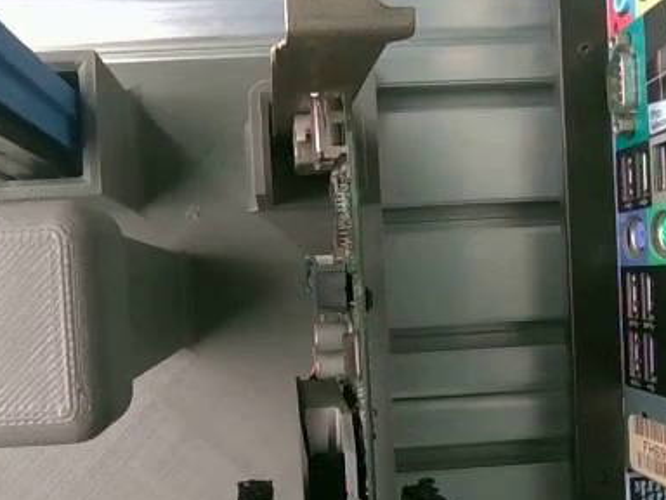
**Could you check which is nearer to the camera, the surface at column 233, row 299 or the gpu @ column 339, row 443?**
the gpu @ column 339, row 443

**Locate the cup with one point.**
can't see any cup

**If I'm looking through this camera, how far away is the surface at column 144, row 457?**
21.3 centimetres

